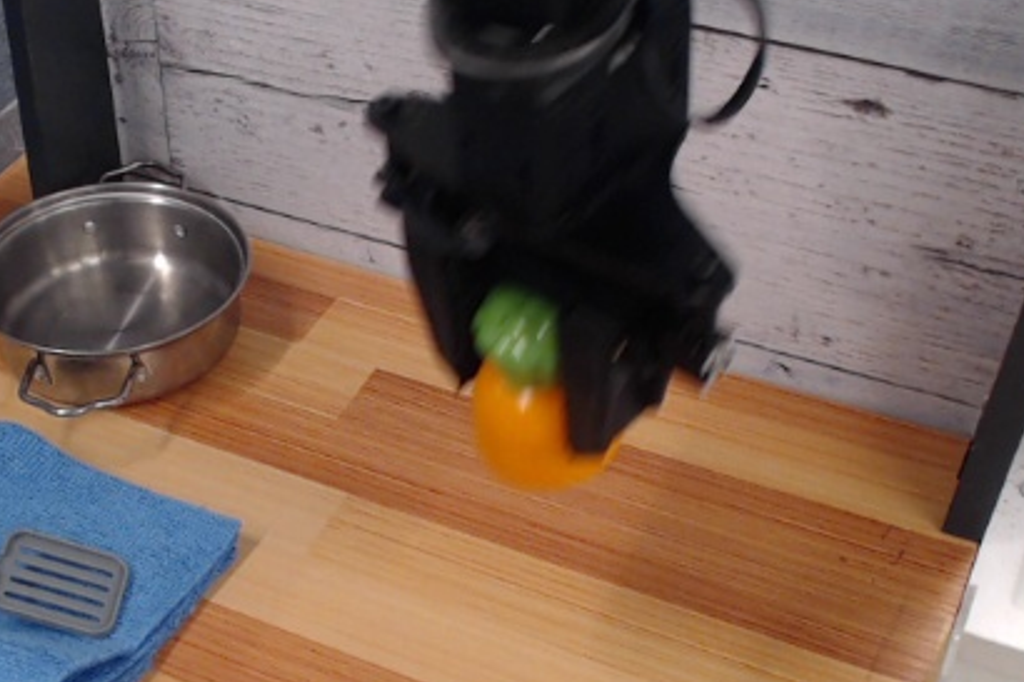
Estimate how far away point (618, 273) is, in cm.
33.0
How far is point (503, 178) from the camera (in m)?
0.323
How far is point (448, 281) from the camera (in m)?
0.366
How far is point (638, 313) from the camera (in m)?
0.326
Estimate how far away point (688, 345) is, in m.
0.323
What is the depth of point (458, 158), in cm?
34.4
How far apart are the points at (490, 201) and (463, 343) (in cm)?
5.8
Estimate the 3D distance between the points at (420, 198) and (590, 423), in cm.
6.7
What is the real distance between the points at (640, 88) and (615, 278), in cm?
4.0
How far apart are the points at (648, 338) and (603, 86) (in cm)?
5.6
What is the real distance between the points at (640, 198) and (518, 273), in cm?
3.8
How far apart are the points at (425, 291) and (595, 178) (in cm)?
6.3
